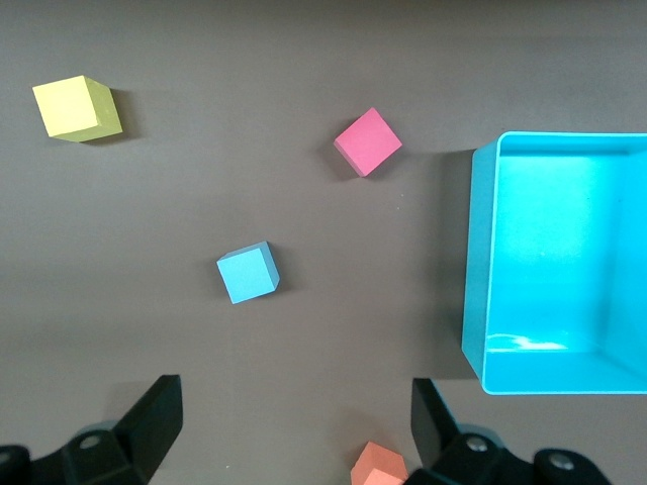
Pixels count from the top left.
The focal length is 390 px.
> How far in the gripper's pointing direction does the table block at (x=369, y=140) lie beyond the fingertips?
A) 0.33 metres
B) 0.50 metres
A) 0.33 metres
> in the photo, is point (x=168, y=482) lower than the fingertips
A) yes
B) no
A) yes
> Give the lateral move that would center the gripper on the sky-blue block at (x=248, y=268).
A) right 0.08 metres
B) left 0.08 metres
B) left 0.08 metres
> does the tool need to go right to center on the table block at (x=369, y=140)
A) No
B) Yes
B) Yes
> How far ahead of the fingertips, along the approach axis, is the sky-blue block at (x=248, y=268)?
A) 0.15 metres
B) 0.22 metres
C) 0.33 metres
C) 0.33 metres
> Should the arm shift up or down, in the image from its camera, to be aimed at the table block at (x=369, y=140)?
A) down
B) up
B) up
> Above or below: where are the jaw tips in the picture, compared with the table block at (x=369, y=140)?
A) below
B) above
A) below
